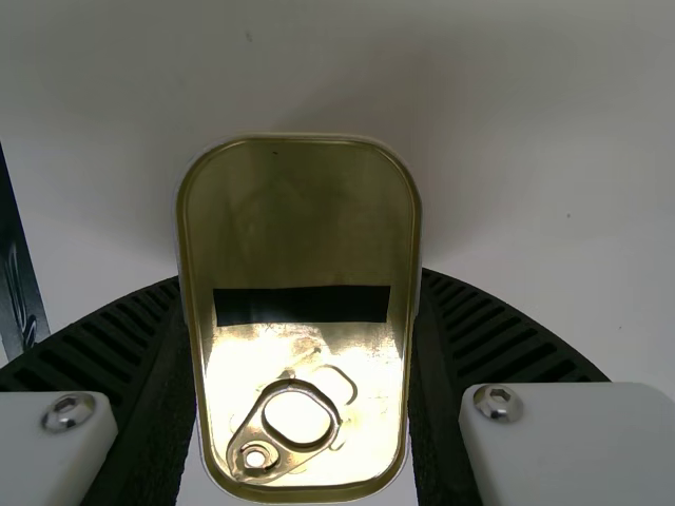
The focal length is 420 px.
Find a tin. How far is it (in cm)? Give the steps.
Location: (307, 211)
Endpoints: (185, 318), (415, 318)
Span in pixels = 415 - 185 = 230 px
Actual span ≈ 5.3 cm
Distance = focal length × actual span / span in pixels = 420 × 5.3 / 230 = 9.7 cm
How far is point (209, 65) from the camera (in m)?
0.126
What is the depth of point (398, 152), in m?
0.135
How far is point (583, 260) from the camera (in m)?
0.148
